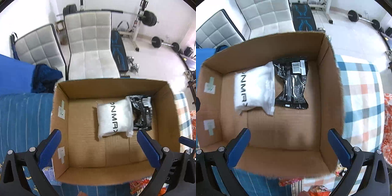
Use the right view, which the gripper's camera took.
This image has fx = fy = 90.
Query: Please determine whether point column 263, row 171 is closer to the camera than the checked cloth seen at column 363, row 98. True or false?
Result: True.
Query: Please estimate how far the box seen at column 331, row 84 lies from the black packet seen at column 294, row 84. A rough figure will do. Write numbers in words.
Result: Nine centimetres.
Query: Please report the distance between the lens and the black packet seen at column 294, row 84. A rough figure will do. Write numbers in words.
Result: Twenty centimetres.
